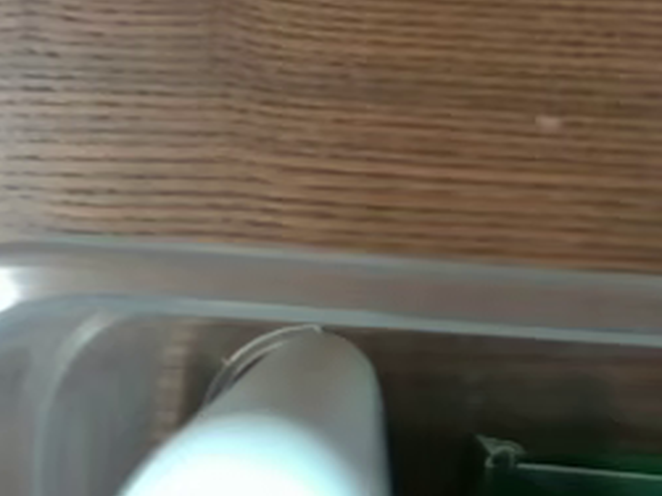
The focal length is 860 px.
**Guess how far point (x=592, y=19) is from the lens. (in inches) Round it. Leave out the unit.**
7

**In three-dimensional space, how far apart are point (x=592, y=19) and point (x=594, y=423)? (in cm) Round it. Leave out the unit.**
8

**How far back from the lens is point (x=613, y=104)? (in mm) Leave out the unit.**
169

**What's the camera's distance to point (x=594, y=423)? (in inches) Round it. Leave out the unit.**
7

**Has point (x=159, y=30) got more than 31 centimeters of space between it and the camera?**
No

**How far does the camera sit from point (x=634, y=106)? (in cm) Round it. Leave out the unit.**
17

